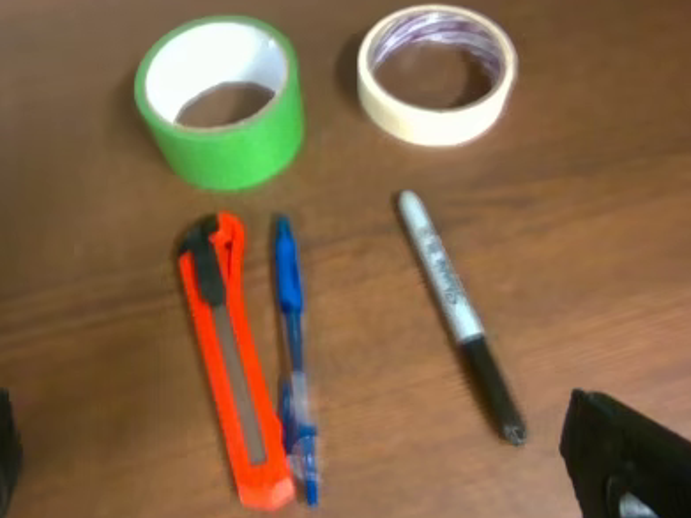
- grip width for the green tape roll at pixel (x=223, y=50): 8.5 centimeters
